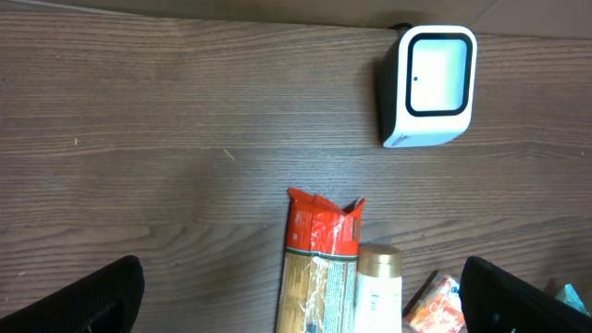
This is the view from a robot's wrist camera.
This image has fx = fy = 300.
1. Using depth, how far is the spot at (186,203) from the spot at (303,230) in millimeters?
139 mm
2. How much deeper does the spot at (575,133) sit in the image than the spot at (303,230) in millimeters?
90 mm
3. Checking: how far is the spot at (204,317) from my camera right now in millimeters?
334 mm
